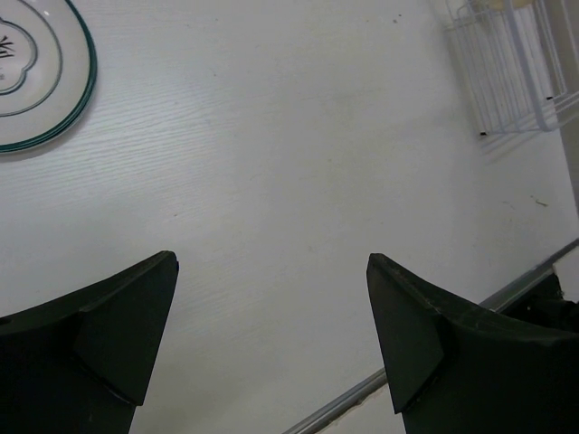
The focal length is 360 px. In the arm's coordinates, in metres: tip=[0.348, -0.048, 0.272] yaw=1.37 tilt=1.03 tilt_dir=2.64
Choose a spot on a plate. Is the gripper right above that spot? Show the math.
Plate: at (47, 45)
Where the gripper would land: (172, 251)
Offset right in the image ~ -0.122 m
Offset up in the image ~ 0.196 m
Image right, in the arm's axes = (cos(yaw), sin(yaw)) = (cos(1.37), sin(1.37)) = (0.199, 0.980)
Image up, in the arm's axes = (-sin(yaw), cos(yaw)) = (-0.980, 0.199)
Move = offset right * image right + offset up * image up = -0.122 * (0.199, 0.980) + 0.196 * (-0.980, 0.199) = (-0.216, -0.081) m
Target = tip + move = (0.348, -0.048) + (-0.216, -0.081) = (0.132, -0.129) m
Length of the move = sqrt((-0.216)**2 + (-0.081)**2) = 0.231 m
Lined up (within 0.02 m)? 0.231 >= 0.02, so no
